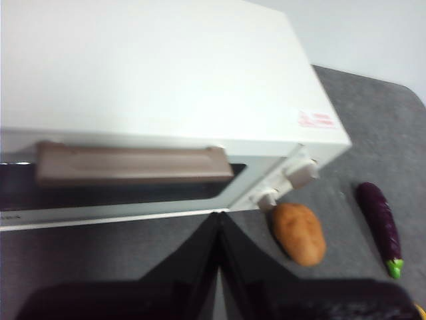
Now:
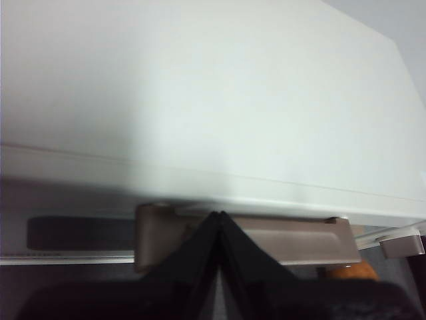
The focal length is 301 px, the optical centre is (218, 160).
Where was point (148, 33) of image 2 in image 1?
[45, 31]
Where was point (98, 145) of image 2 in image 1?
[4, 106]
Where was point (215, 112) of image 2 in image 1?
[101, 80]
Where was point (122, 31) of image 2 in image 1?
[23, 33]
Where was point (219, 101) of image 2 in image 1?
[105, 72]
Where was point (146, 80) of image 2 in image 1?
[42, 63]
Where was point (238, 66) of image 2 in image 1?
[125, 46]
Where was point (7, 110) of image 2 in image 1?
out of view
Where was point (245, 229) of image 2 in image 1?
[127, 156]
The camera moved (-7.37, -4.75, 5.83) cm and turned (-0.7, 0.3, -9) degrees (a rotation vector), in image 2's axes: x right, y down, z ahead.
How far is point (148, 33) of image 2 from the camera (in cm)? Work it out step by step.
Same point in image 1: (45, 31)
Lens distortion: small
Without the rotation = (45, 31) rotated by (0.7, -0.3, 9) degrees = (65, 0)
Disparity in x = 65 - 148 = -83 px
Pixels from centre = 65 - 218 = -153 px
Depth = (focal length × move right - pixels from centre × move ahead) / disparity = (301 × (-7.37) - (-153) × 5.83) / (-83) = (-2218.37 - (-891.99)) / (-83) = -1326.38 / (-83) = 16.0 cm
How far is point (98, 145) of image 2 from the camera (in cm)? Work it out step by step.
Same point in image 1: (4, 106)
Lens distortion: small
Without the rotation = (4, 106) rotated by (0.7, -0.3, 9) degrees = (12, 69)
Disparity in x = 12 - 98 = -86 px
Pixels from centre = 12 - 218 = -206 px
Depth = (focal length × move right - pixels from centre × move ahead) / disparity = (301 × (-7.37) - (-206) × 5.83) / (-86) = (-2218.37 - (-1200.98)) / (-86) = -1017.39 / (-86) = 11.8 cm
